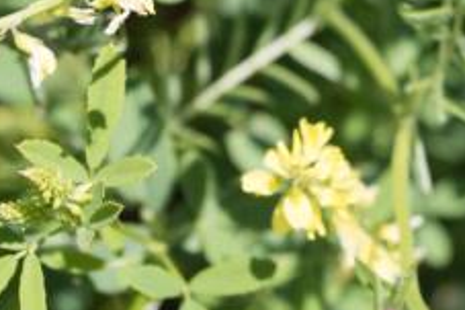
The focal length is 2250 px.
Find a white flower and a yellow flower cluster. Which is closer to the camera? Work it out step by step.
White flower: pixel (123, 5), depth ≈ 31.8 cm
Yellow flower cluster: pixel (322, 198), depth ≈ 35.1 cm
Compare the depths: 31.8 < 35.1
Closer to the camera: white flower
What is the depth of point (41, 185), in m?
0.331
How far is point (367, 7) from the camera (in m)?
0.445
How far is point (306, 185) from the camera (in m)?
0.353
